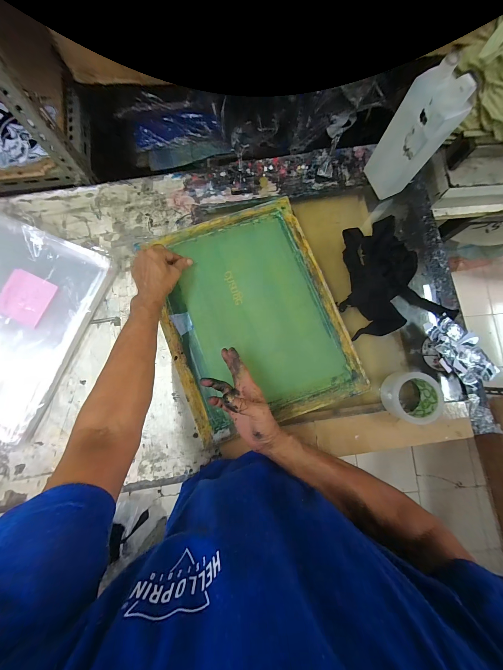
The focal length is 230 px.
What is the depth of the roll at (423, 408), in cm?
48.6
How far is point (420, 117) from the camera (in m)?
0.44
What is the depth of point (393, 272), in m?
0.50
